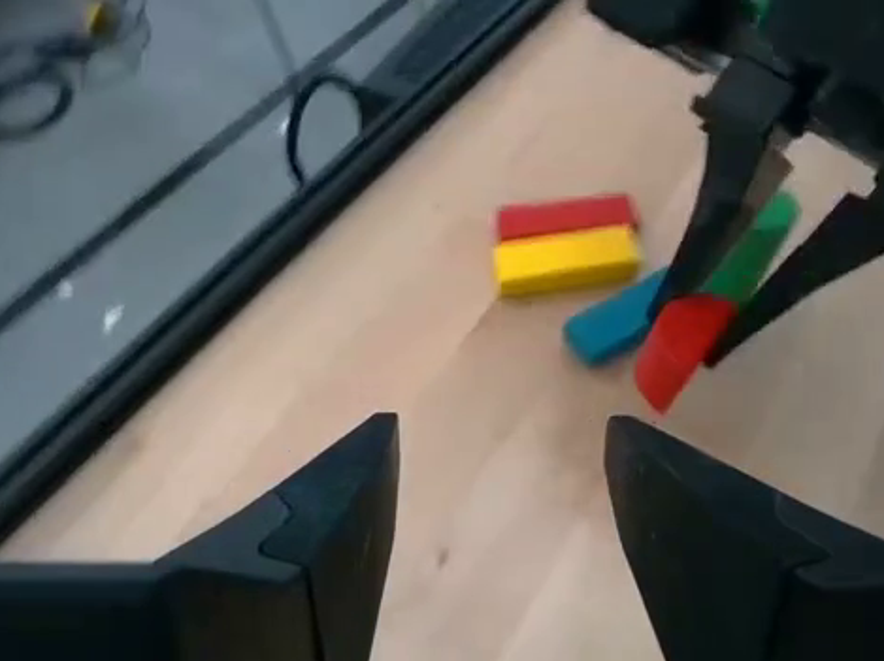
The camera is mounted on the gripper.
Query: You're looking through the wrist camera. How would you move to aim straight at the red bar at (530, 219), in centimeters?
Result: For a straight-on approach to the red bar at (530, 219), shift the end effector 3.6 cm right and 0.6 cm up.
Query: How distant is the blue block at (605, 330) from the gripper fingertips, in centimeters?
Result: The blue block at (605, 330) is located 20.1 cm from the end effector's fingertips.
Query: Where is the green cylinder at (736, 279) left-right relative to the gripper fingers, and how far, in centimeters?
Result: With respect to the gripper tips, the lateral displacement of the green cylinder at (736, 279) is 10.8 cm right.
Query: Along the direction of approach, how far does the green cylinder at (736, 279) lie ahead of the tips, in centimeters?
Result: In the gripper's forward direction, the gap from the tips to the green cylinder at (736, 279) measures 14.7 cm.
Query: Along the approach axis, how far is the red bar at (530, 219) ahead of the jaws, in centimeters?
Result: Ignoring sideways offset, the red bar at (530, 219) is ahead of the fingertips along the gripper's pointing direction by 24.4 cm.
